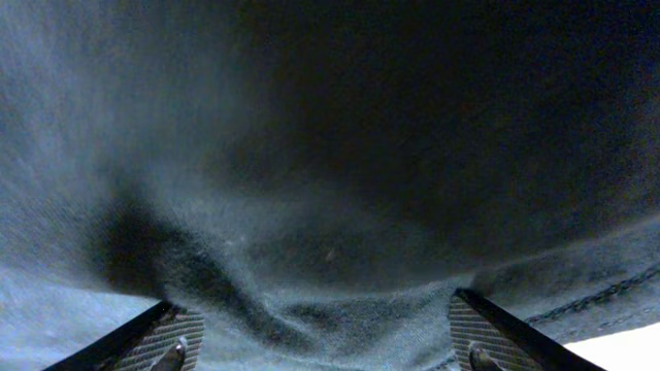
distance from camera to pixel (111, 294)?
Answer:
9.1 cm
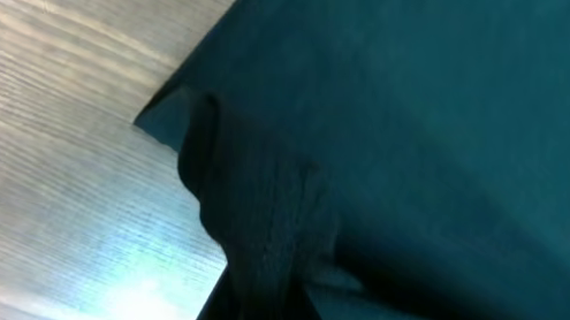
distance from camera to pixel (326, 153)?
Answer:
20.2 cm
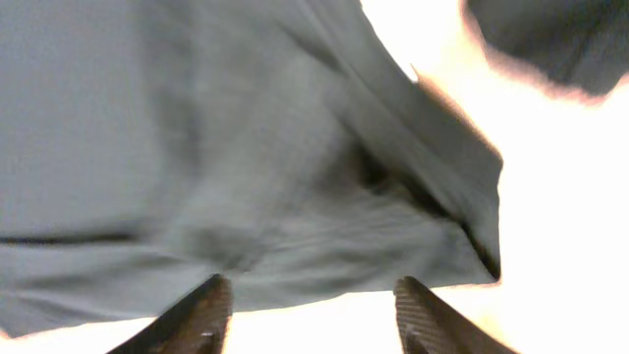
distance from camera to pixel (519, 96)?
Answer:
15.9 cm
